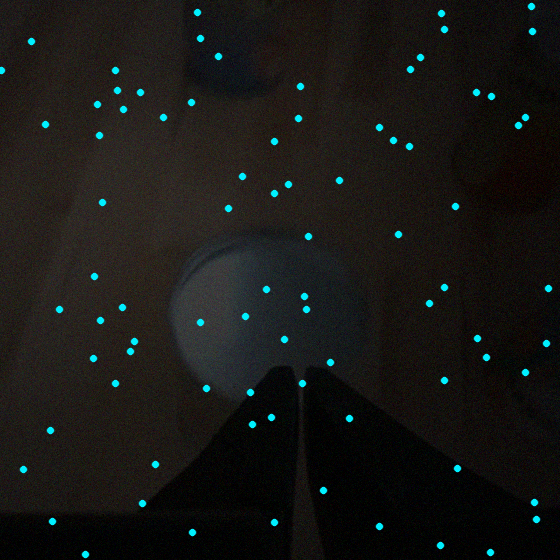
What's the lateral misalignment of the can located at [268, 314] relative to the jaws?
left 7 mm
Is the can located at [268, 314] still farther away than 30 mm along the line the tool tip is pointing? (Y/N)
Y
